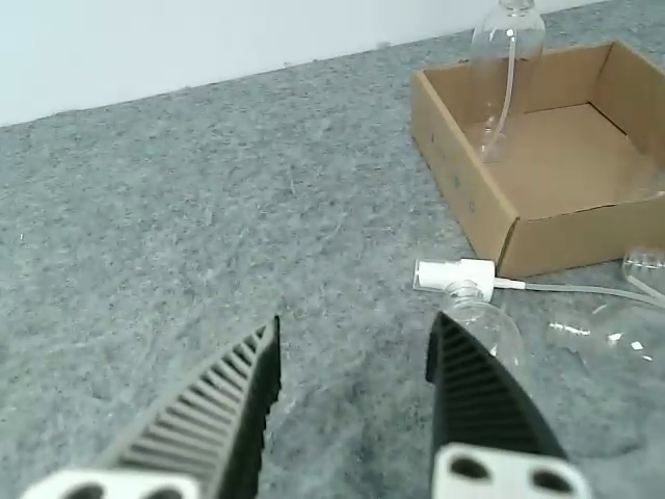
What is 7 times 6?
7 times 6 is 42.

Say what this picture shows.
A gripper is held above a grey surface with clear bottles, a white pump top and an open cardboard box on it.

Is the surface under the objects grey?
Yes, the objects rest on a grey, felt-like surface.

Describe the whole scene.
Two dark ridged gripper fingers reach in from the bottom over a grey, felt-like surface. On the right are an open cardboard box, several clear plastic bottles and a white spray pump with a thin tube. A plain white area runs along the top of the view.

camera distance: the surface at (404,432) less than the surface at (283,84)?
yes

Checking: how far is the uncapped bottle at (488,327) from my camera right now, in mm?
approx. 224 mm

